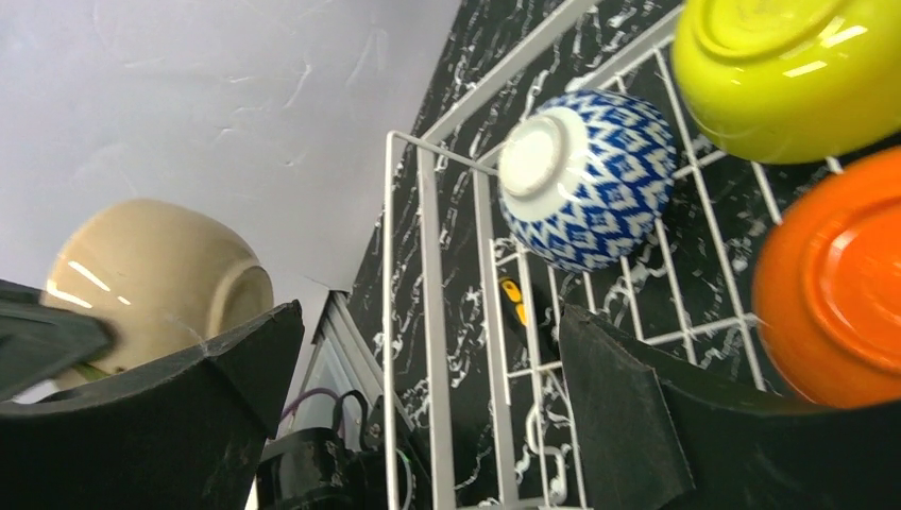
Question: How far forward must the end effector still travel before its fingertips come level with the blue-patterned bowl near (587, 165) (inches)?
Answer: Roughly 4.4in.

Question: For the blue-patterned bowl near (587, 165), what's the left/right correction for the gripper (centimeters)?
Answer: 8.2cm right.

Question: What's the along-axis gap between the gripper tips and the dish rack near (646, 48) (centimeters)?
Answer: Roughly 19.2cm.

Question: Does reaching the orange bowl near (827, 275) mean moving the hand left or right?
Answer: Right.

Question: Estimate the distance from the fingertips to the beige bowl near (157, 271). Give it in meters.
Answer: Roughly 0.139m.

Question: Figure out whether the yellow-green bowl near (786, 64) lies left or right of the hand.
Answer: Right.

